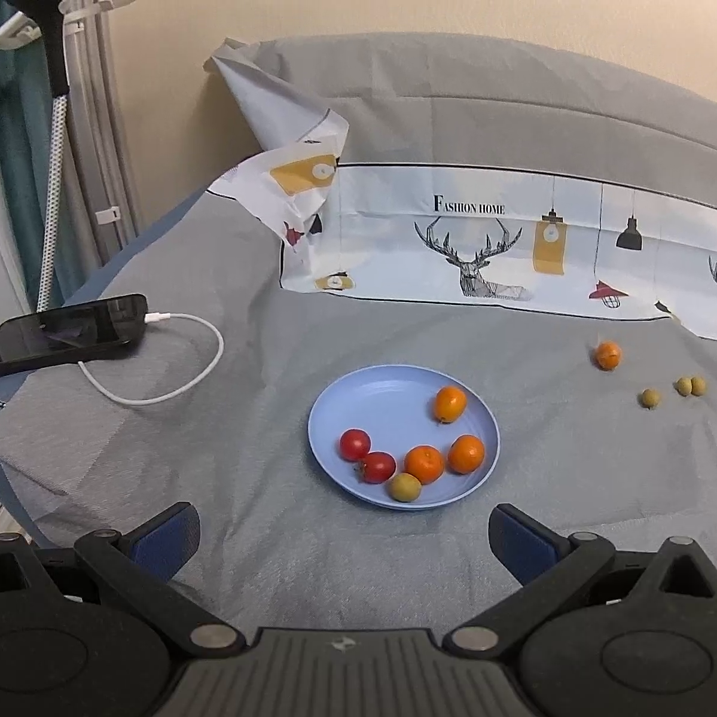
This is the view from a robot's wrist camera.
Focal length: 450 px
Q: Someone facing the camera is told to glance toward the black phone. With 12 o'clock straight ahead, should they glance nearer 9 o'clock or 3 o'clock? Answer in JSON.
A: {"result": "3 o'clock"}
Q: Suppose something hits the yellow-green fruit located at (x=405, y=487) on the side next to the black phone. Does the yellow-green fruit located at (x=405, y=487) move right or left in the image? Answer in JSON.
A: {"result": "right"}
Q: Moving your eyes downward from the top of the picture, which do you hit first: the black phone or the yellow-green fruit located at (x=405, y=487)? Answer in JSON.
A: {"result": "the black phone"}
